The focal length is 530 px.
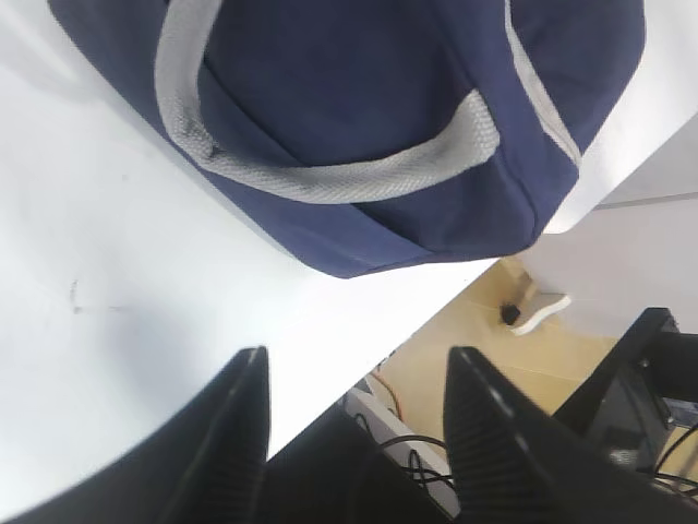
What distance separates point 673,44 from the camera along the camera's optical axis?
2.147 ft

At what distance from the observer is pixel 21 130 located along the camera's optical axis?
0.932ft

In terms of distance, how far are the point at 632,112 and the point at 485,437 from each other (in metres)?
0.610

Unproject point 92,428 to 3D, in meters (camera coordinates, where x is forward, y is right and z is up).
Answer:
(0.298, -0.141, -0.102)

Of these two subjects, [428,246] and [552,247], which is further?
[552,247]

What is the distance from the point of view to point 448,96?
156 mm

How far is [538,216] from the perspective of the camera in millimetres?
176

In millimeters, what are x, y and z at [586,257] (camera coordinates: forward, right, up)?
(1107, 486, -27)

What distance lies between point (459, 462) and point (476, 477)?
10 millimetres

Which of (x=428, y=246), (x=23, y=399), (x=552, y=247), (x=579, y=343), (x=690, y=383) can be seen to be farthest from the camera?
(x=579, y=343)

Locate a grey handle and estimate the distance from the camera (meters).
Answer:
(327, 175), 0.192 meters

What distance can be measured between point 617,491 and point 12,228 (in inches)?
11.83

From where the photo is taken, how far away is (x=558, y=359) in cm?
151.1

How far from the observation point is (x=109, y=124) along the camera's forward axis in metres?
0.306

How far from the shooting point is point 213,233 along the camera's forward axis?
1.106 ft

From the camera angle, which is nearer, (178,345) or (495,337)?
(178,345)

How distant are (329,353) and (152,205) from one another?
0.156 m

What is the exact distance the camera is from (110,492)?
2.62 inches
